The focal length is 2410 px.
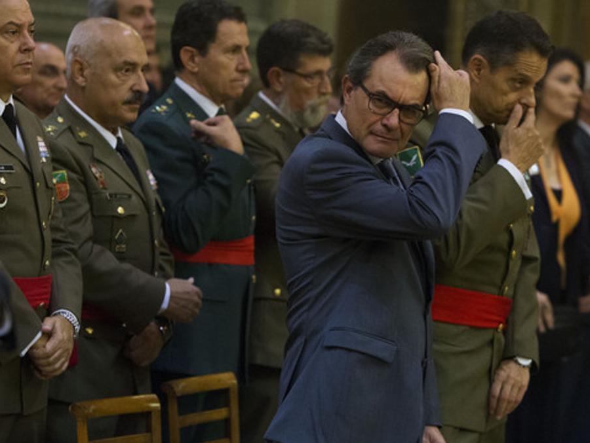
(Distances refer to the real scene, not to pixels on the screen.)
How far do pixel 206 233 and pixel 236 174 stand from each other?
0.20 meters

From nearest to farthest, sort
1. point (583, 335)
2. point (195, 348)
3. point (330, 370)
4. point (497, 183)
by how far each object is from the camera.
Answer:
point (330, 370)
point (497, 183)
point (195, 348)
point (583, 335)

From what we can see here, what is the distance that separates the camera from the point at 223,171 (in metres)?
7.20

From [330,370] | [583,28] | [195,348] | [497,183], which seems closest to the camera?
[330,370]

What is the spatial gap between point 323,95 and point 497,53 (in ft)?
7.20

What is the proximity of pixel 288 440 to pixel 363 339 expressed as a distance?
267mm

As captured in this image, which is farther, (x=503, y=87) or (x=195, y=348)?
(x=195, y=348)

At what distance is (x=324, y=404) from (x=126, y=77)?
2238 mm

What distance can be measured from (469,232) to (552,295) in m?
3.10

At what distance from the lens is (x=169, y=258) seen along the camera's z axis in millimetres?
7241

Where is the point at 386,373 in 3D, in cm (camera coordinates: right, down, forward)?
(19, 32, 508)

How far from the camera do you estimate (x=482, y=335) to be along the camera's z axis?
20.8 ft

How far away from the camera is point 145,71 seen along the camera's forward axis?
7415 millimetres

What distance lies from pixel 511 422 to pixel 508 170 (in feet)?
9.47

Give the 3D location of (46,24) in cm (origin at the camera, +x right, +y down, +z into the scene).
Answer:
(-124, -98, 1199)

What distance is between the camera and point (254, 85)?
1147 cm

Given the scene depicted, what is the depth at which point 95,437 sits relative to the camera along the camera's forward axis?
6629mm

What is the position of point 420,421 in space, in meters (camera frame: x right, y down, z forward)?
(0.27, 0.43, 5.22)

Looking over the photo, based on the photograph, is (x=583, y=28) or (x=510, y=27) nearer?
(x=510, y=27)

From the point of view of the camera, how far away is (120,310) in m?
6.69

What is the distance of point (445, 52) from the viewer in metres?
16.1

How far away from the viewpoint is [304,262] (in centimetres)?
520

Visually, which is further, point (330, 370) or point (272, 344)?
point (272, 344)
